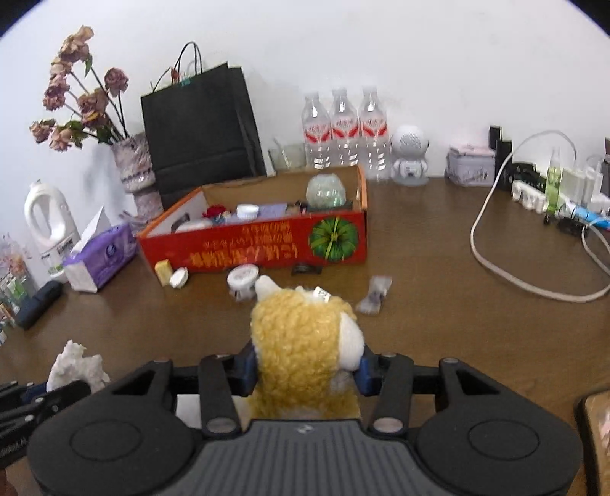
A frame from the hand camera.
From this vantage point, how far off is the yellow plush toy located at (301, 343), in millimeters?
About 102 millimeters
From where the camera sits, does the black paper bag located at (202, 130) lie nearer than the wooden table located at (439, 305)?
Nope
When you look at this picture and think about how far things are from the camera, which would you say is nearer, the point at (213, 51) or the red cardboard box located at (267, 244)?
The red cardboard box located at (267, 244)
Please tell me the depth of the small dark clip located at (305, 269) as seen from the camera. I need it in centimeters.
About 34.2 centimeters
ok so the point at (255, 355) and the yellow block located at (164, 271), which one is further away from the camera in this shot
The yellow block located at (164, 271)
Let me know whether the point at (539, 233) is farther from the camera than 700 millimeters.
Nope
